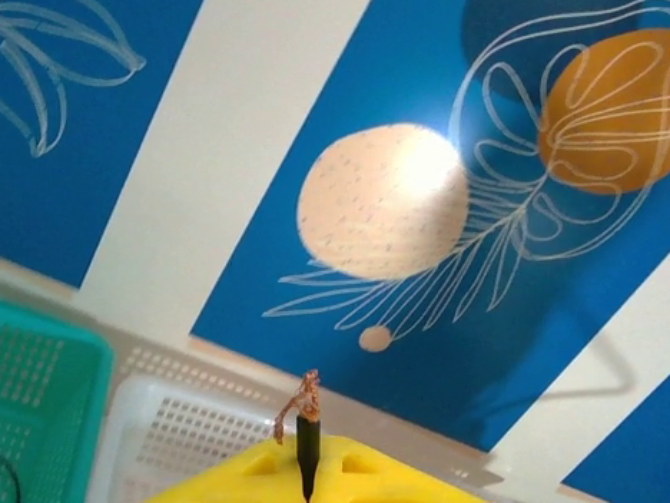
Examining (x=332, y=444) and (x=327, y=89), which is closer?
(x=332, y=444)

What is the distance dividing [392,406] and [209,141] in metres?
0.38

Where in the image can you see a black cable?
[307, 439]

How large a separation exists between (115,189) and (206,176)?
89 mm

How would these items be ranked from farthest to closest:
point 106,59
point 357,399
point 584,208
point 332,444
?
point 357,399
point 584,208
point 106,59
point 332,444

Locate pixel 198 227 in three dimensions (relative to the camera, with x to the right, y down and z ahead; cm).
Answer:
(-13.6, -2.4, 55.5)

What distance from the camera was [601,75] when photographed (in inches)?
20.93

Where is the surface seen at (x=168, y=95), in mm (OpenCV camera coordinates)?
(-149, -139, 496)

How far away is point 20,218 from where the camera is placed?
20.88 inches

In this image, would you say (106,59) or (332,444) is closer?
(332,444)

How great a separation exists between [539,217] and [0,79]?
1.725 ft

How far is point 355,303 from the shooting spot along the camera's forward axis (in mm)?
613

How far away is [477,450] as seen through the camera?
73.1 cm

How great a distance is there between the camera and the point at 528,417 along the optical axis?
0.71 m

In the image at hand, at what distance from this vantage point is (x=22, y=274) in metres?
0.56

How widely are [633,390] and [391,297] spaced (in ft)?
1.12

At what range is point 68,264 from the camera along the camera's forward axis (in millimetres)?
557

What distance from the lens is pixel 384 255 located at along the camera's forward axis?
1.939 feet
